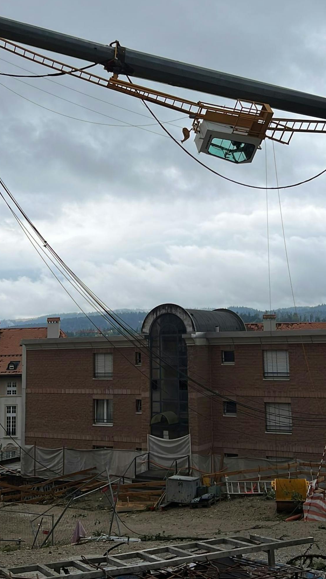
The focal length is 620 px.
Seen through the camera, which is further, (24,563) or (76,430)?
(76,430)

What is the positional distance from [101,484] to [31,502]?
340cm

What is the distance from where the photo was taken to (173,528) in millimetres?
20909

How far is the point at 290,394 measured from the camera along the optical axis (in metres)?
33.2

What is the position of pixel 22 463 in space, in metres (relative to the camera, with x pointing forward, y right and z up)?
(41.58, -9.15, -11.41)

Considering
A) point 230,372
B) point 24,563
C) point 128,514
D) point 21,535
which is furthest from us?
point 230,372

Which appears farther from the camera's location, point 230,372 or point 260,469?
point 230,372

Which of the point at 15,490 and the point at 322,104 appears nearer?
the point at 322,104

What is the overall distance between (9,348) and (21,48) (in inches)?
1998

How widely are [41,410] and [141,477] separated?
930 centimetres

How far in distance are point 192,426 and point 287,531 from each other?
1817 cm

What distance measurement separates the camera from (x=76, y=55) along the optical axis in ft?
66.2

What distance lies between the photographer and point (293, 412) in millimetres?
33093

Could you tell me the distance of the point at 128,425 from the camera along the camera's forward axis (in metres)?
38.0

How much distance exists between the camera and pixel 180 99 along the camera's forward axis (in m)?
20.9

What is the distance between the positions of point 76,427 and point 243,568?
34.1 meters

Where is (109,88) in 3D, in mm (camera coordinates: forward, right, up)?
(20873, -1819, 6835)

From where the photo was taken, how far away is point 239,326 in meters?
40.3

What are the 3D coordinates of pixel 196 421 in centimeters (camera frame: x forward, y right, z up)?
(3488, 189, -735)

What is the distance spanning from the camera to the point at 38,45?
1966cm

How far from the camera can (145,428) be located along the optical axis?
122 feet

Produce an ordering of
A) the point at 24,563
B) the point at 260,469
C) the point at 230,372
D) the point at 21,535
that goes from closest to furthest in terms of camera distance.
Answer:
the point at 24,563 < the point at 21,535 < the point at 260,469 < the point at 230,372

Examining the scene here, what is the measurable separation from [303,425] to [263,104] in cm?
1834
